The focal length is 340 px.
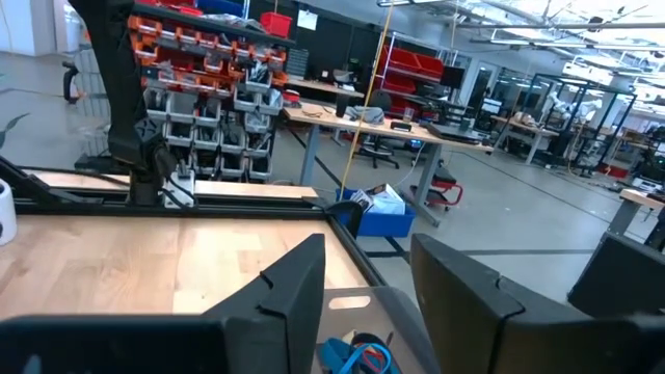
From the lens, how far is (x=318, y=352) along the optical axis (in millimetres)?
387

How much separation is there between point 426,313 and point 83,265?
1.773ft

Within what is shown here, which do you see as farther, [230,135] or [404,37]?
[404,37]

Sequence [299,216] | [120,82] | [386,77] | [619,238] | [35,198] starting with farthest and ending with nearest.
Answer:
[386,77] > [619,238] > [299,216] > [35,198] > [120,82]

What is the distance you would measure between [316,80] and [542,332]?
510.5 centimetres

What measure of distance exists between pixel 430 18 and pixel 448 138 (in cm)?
339.3

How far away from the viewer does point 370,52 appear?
16.170 feet

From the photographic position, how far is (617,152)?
17.338 feet

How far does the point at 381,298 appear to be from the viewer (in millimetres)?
441

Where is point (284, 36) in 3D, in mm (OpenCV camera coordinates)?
(-330, -999, 2189)

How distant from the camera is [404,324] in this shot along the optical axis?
428mm

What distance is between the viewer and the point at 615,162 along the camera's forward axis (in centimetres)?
529.7

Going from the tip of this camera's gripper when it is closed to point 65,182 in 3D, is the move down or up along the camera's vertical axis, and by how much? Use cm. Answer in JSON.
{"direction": "up", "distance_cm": 3.3}

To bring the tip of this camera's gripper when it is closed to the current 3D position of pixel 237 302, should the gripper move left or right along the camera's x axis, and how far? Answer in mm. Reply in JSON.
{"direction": "left", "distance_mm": 29}

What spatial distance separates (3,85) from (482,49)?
6320 mm

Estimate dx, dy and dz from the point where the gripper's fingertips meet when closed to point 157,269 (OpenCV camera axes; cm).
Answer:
(-27.3, 9.9, 38.6)

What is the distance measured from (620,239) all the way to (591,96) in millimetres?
4419

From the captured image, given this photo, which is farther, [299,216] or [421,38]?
[421,38]

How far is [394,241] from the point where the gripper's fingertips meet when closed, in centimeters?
249.5

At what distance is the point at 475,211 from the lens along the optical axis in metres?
3.468

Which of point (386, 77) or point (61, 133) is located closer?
point (61, 133)

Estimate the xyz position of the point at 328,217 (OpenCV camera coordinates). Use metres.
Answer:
(-0.013, 0.061, 0.747)

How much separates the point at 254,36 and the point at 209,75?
1.257 ft

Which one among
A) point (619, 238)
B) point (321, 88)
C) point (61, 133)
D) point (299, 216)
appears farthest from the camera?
point (321, 88)

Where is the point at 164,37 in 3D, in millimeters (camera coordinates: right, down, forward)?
(-1020, -911, 2000)

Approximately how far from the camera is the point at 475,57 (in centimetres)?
530.5

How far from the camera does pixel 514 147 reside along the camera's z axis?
6089 millimetres
